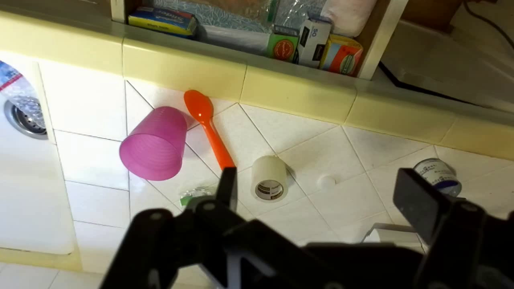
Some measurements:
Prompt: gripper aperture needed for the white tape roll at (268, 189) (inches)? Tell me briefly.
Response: 2.0 inches wide.

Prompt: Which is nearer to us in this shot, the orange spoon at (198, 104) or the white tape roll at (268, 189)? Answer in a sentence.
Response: The orange spoon is closest.

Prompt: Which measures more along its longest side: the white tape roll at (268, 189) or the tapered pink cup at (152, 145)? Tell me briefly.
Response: Going with the tapered pink cup.

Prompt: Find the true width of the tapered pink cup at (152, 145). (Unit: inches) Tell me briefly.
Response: About 2.7 inches across.

